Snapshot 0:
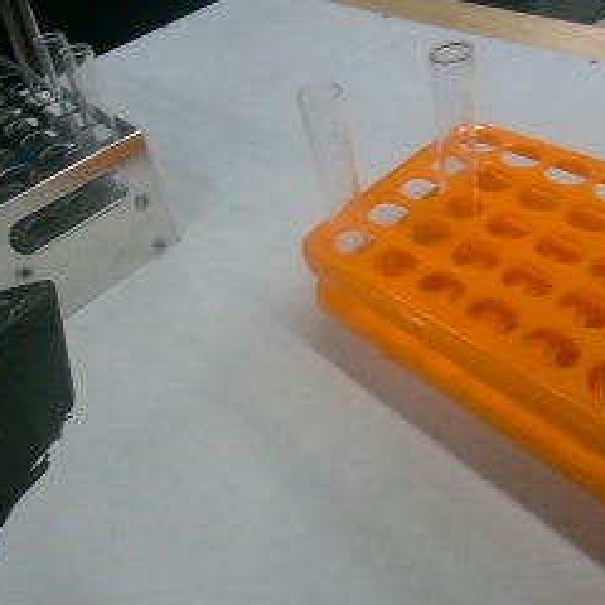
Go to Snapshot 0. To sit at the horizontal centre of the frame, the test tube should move left.
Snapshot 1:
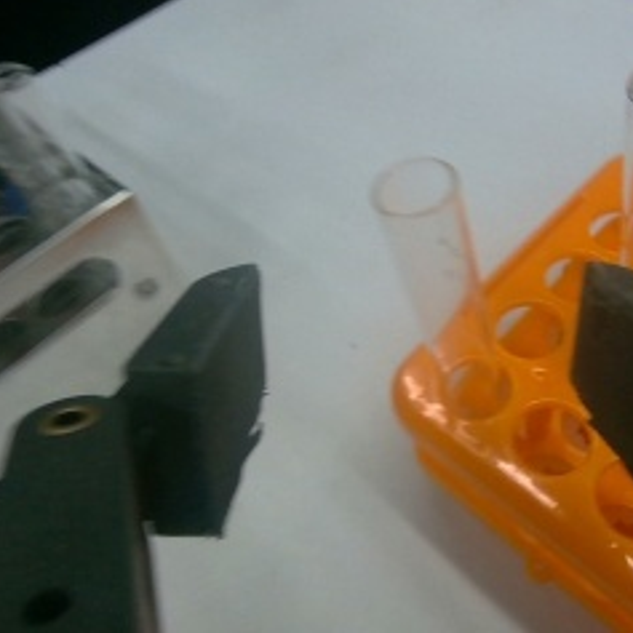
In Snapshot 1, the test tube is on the right.
